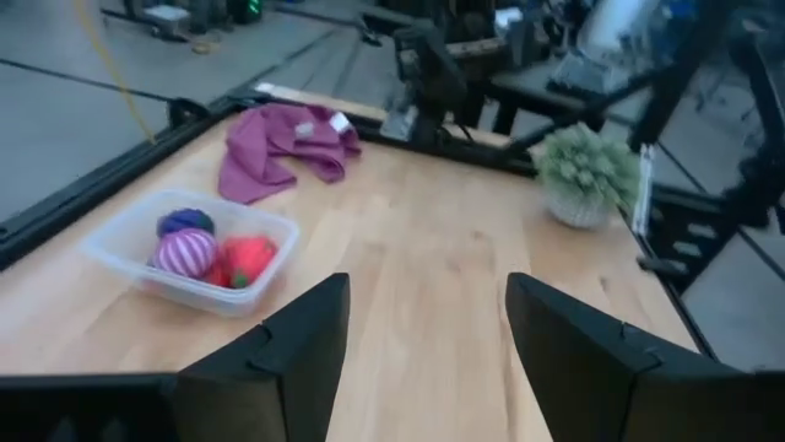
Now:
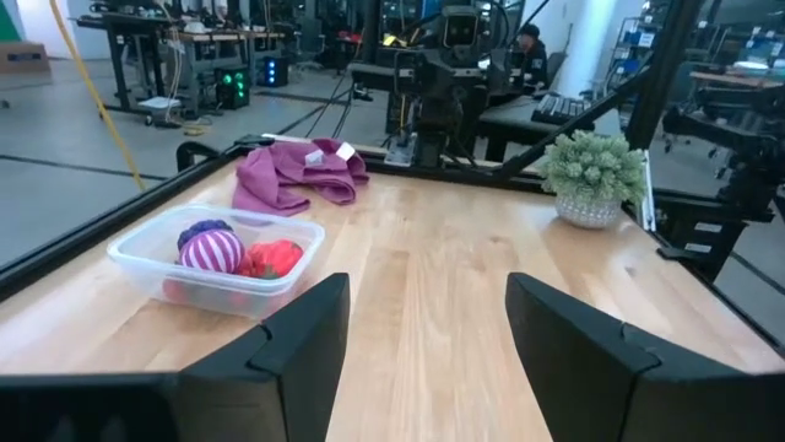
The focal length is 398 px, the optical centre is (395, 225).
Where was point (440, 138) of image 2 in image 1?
[440, 112]
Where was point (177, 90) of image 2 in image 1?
[185, 1]
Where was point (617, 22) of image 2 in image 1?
out of view
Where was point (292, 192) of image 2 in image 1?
[281, 163]
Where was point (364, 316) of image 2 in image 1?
hidden
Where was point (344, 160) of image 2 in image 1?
[336, 132]
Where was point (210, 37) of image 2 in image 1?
out of view
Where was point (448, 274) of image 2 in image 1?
[421, 275]
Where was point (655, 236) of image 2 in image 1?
[641, 241]
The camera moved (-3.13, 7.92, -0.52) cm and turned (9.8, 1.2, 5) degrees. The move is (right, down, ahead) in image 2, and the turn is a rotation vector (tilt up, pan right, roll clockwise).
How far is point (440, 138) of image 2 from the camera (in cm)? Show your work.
Match in image 1: (440, 112)
Lens distortion: small
Without the rotation = (440, 112) rotated by (-9.8, -1.2, -5) degrees = (423, 180)
Shift in y = 180 - 138 = 42 px
Pixels from centre = 180 - 225 = -45 px
Depth = (focal length · move down - pixels from centre · move ahead) / shift = (398 · 7.92 - (-45) · (-0.52)) / 42 = (3152.16 - 23.4) / 42 = 3128.76 / 42 = 74.5 cm
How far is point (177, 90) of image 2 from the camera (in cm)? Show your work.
Match in image 1: (185, 1)
Lens distortion: small
Without the rotation = (185, 1) rotated by (-9.8, -1.2, -5) degrees = (175, 99)
Shift in y = 99 - 90 = 9 px, too small to triangulate
Depth ≈ 406.5 cm
